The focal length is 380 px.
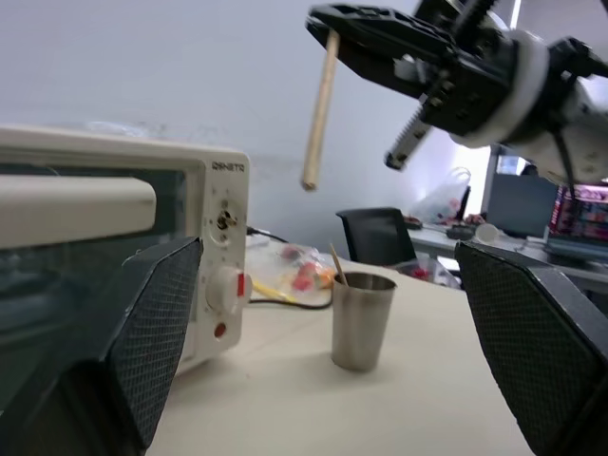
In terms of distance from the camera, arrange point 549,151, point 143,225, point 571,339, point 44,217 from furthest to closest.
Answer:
1. point 549,151
2. point 143,225
3. point 44,217
4. point 571,339

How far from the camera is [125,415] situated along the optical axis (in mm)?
61

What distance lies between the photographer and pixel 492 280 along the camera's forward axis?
0.085 meters

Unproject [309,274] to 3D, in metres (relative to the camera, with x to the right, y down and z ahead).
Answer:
(0.009, 0.072, 0.609)

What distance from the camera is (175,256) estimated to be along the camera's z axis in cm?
8.2

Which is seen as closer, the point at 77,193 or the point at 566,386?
the point at 566,386

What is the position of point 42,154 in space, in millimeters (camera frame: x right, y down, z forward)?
(-127, -37, 180)

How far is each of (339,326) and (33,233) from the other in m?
0.283

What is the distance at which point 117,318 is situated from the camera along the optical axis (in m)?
0.060

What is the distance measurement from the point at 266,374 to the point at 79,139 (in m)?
0.247

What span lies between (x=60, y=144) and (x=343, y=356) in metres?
0.297

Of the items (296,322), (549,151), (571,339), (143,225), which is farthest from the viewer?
(296,322)

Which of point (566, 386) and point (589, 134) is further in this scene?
point (589, 134)

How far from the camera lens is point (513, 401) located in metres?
0.076

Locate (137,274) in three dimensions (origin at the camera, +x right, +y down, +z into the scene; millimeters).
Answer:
(-31, 8, 70)

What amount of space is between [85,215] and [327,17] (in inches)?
5.73

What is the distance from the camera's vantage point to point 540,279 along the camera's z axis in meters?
0.071

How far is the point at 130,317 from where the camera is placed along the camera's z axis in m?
0.061

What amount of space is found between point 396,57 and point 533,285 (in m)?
0.152

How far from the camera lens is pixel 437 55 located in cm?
18.5

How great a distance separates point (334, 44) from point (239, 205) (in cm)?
16.0

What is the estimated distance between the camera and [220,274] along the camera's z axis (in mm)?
300

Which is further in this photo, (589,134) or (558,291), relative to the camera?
(589,134)
